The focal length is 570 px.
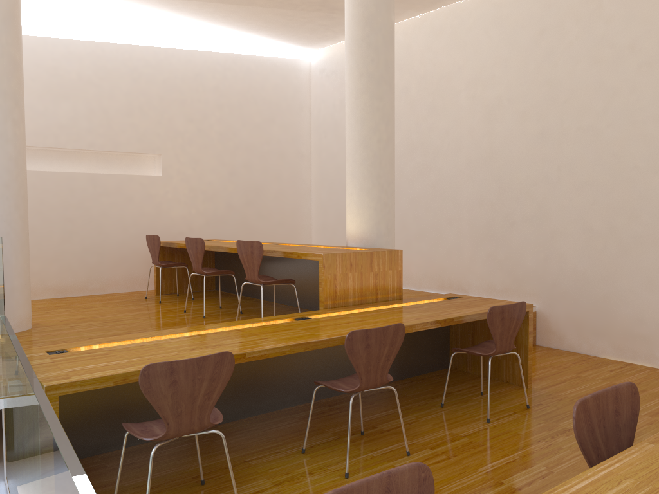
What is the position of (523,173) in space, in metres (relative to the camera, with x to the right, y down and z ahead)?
(1.87, -0.71, 5.51)

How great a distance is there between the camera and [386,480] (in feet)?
3.89

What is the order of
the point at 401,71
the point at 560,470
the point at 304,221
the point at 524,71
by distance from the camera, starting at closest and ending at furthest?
1. the point at 560,470
2. the point at 524,71
3. the point at 401,71
4. the point at 304,221

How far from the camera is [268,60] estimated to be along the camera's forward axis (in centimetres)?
778

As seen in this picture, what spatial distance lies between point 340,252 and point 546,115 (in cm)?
263

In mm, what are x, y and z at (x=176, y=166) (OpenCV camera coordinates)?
(-1893, -996, 7037)

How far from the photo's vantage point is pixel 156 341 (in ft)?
9.51

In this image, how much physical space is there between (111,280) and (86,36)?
9.14 feet

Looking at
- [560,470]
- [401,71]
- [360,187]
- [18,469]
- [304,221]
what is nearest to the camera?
[18,469]

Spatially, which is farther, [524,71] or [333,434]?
[524,71]

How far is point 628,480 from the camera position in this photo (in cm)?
134

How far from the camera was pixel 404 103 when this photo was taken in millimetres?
6747

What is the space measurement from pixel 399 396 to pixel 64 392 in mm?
2332

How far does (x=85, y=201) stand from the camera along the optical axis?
6.41m

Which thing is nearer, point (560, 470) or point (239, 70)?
point (560, 470)

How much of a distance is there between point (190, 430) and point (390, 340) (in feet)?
3.50

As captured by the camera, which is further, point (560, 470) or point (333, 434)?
point (333, 434)

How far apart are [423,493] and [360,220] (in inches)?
144

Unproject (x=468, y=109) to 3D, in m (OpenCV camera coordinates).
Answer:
(1.46, -1.45, 6.01)

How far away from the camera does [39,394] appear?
1.49 meters

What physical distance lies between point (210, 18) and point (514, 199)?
407cm

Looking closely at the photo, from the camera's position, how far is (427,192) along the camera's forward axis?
21.3ft

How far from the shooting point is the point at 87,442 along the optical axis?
2.95m
